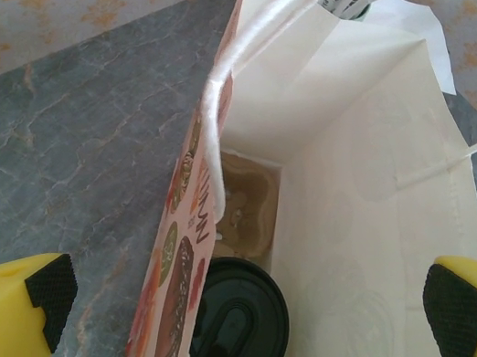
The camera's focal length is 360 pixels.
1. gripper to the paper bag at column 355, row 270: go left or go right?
right
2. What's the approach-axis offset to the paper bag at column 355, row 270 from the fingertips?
Around 9.8 centimetres to go.
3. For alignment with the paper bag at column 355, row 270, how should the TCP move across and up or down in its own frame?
Move 6.7 centimetres right and 10.0 centimetres down.
